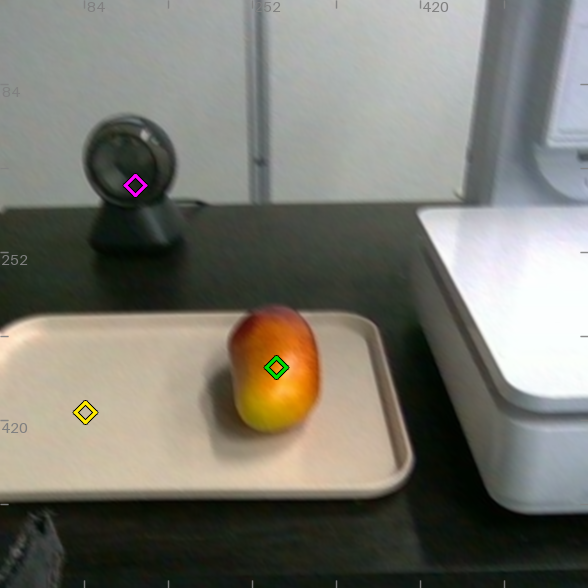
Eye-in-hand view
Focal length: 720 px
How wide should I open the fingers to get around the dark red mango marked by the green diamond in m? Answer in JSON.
{"value_m": 0.058}

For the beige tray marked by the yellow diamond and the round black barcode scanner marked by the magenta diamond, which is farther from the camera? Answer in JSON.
{"value": "round black barcode scanner"}

